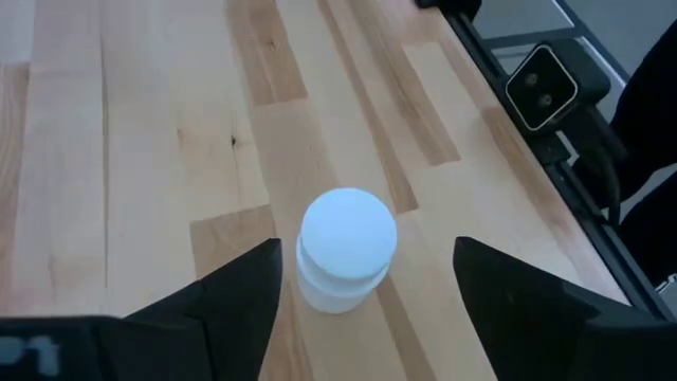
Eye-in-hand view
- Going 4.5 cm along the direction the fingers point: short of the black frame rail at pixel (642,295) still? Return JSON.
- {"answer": true}
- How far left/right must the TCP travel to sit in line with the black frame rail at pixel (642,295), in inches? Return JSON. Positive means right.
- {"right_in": 6.7}
